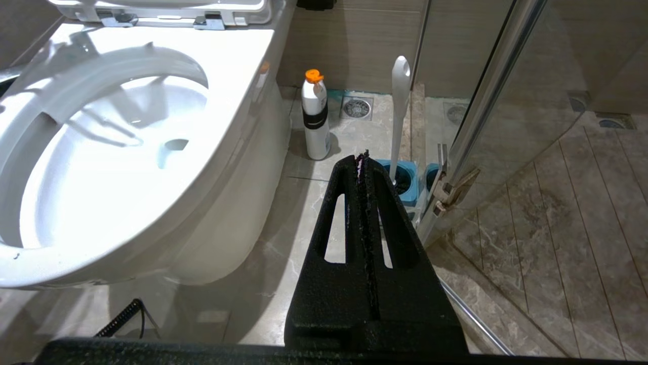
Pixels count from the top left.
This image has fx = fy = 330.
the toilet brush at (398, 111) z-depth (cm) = 48.3
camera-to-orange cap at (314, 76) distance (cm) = 65.6
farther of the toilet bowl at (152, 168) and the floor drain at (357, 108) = floor drain
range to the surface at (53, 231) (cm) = 44.8
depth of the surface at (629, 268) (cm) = 66.4
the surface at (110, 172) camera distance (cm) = 55.2
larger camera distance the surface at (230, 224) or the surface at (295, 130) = surface at (295, 130)
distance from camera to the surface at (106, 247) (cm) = 33.3
